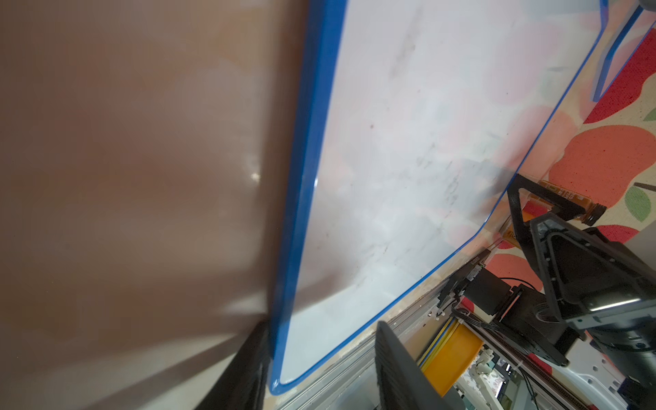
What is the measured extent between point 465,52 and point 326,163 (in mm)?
62

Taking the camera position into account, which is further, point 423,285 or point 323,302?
point 423,285

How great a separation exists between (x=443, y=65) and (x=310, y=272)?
0.084 meters

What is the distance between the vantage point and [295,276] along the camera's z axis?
0.086 m

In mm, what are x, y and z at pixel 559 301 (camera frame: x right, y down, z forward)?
(196, 78, 191)

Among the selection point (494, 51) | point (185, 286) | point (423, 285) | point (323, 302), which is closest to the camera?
point (185, 286)

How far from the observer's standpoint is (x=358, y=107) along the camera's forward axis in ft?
0.200

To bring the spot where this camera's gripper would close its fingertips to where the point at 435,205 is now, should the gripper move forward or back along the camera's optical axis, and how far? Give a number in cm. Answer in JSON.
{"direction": "forward", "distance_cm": 4.9}

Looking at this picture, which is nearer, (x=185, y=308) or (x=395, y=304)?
(x=185, y=308)

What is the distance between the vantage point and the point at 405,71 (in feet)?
0.213

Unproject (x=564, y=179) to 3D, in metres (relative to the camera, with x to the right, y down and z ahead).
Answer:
(0.578, -0.049, 0.553)

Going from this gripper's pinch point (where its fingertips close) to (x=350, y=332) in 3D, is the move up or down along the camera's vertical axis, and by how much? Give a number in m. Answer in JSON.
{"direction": "down", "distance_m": 0.040}

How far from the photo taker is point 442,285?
35.5 cm

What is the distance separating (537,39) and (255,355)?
0.583ft

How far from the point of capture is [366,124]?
0.066 metres

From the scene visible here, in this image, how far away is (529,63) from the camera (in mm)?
120

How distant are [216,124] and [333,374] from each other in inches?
8.88

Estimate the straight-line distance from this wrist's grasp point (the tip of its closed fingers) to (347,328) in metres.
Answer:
0.073

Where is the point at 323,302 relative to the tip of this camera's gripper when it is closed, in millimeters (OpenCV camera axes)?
(-1, -2, 20)

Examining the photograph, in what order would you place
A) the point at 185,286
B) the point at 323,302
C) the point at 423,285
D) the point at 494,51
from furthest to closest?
the point at 423,285, the point at 323,302, the point at 494,51, the point at 185,286

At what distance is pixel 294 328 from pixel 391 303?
12.7cm

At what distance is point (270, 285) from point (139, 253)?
4.4 centimetres

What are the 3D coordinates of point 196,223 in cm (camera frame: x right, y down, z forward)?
(-3.1, 0.5, 5.5)

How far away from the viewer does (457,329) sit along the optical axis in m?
0.715

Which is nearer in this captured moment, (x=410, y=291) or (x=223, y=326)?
(x=223, y=326)

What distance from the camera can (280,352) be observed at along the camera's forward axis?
0.353ft

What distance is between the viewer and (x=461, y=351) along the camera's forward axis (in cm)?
69.0
